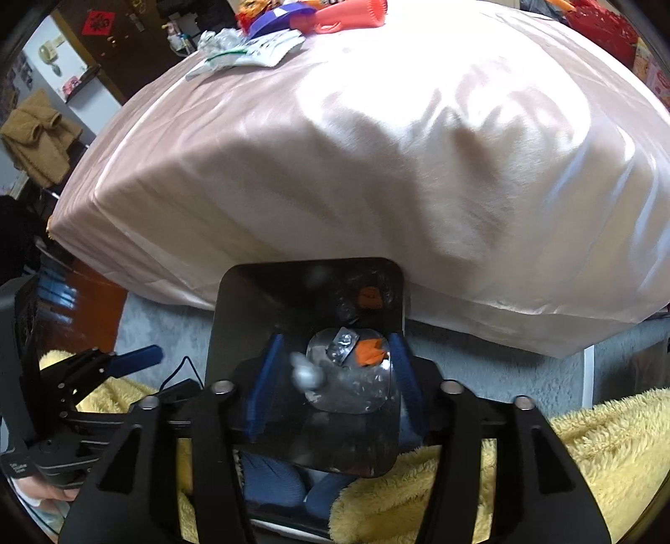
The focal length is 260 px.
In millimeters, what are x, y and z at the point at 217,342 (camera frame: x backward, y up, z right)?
(-246, -71, -123)

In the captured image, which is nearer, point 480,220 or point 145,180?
point 480,220

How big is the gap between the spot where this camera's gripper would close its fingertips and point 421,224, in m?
0.080

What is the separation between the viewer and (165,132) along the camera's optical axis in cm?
14.5

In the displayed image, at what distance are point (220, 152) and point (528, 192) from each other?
0.152 m

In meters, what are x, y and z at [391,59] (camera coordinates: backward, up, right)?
(-0.102, 0.119, 0.032)

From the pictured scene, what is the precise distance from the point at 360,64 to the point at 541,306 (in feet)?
0.737

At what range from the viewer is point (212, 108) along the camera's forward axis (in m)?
0.132

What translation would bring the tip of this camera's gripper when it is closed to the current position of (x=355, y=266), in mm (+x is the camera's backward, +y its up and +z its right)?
(-109, 45, 18)

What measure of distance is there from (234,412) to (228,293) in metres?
0.218

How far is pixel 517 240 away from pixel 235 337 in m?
0.272

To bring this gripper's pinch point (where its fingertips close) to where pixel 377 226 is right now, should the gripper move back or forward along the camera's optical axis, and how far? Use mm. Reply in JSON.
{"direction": "forward", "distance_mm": 24}

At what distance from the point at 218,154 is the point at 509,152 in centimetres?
13.7

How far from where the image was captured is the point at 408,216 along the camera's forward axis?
132 mm

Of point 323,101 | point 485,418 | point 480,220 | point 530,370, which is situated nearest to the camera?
point 485,418

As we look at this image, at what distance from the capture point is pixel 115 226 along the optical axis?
0.649ft

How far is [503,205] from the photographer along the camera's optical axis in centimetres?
10.1

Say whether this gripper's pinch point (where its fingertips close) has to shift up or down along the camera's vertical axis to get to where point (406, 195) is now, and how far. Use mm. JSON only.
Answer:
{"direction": "up", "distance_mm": 75}

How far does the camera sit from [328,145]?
0.328 feet

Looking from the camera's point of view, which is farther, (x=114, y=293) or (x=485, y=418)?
(x=114, y=293)

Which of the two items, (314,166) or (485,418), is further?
(314,166)

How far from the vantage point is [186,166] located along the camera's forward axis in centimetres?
12.3

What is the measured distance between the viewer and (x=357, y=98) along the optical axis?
90mm

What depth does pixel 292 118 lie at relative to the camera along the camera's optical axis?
0.097m

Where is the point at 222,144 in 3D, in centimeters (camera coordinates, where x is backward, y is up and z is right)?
(-11.0, 6.7, -5.7)

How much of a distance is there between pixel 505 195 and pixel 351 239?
107 mm

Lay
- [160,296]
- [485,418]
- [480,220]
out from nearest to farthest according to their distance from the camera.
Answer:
[485,418], [480,220], [160,296]
